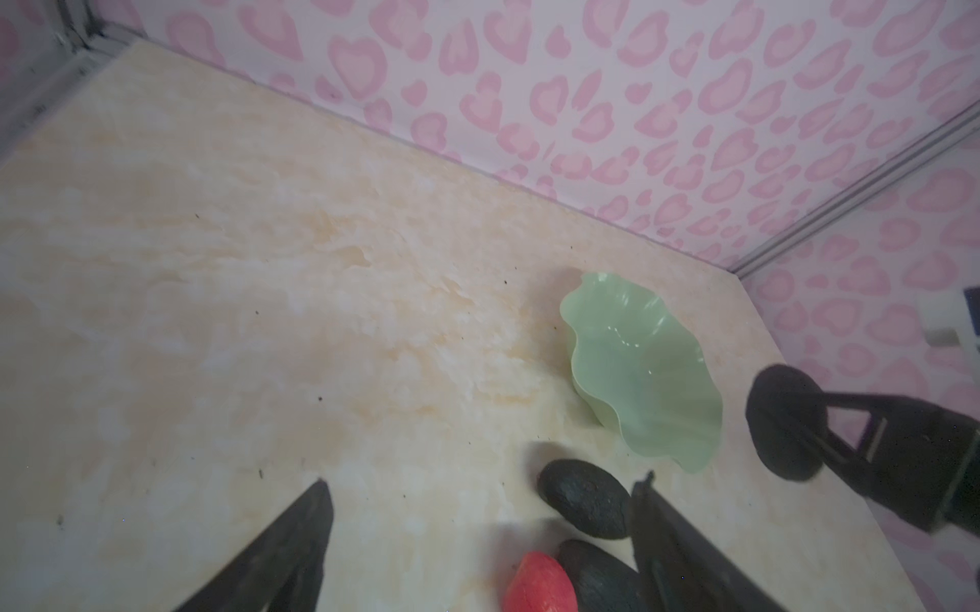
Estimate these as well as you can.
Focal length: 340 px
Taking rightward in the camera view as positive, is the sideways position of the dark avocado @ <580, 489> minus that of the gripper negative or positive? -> positive
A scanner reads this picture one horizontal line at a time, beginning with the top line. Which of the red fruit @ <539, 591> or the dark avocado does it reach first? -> the dark avocado
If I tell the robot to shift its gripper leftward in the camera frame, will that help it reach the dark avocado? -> no
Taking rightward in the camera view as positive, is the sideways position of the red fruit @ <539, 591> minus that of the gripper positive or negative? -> positive
